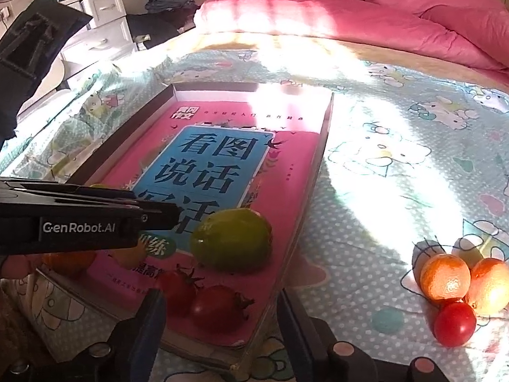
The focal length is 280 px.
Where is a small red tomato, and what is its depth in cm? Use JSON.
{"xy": [217, 310], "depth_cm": 15.5}
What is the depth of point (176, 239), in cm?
21.9
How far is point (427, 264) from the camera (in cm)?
15.8
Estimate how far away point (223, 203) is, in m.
0.24
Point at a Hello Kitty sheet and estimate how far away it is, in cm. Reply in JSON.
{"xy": [431, 166], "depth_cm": 23.5}
